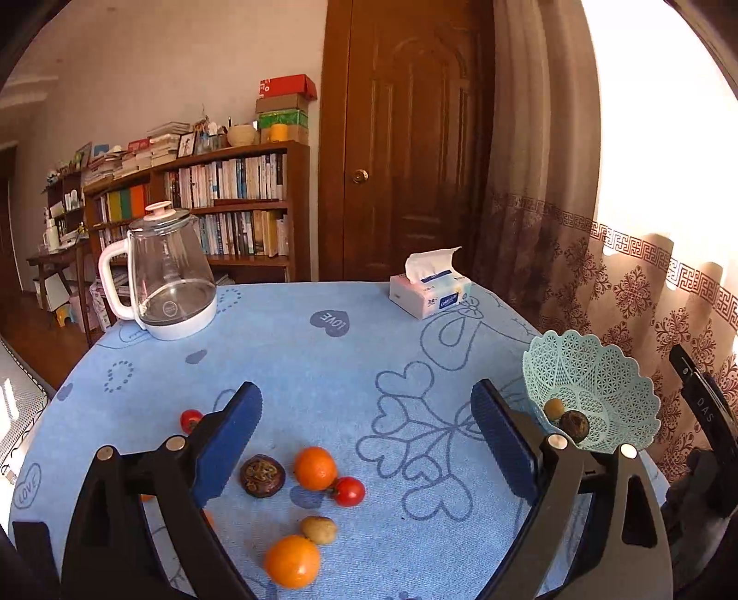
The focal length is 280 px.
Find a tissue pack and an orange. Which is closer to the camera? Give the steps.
Tissue pack: pixel (429, 286), depth ~ 48.8 cm
Orange: pixel (316, 471), depth ~ 20.0 cm
Comparison: 20.0 < 48.8
Closer: orange
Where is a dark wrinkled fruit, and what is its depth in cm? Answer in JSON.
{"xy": [572, 422], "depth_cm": 23.8}
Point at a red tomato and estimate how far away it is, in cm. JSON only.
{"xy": [349, 490], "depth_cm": 19.4}
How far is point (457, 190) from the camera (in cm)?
125.6
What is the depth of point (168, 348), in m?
0.355
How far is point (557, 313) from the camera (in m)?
0.891
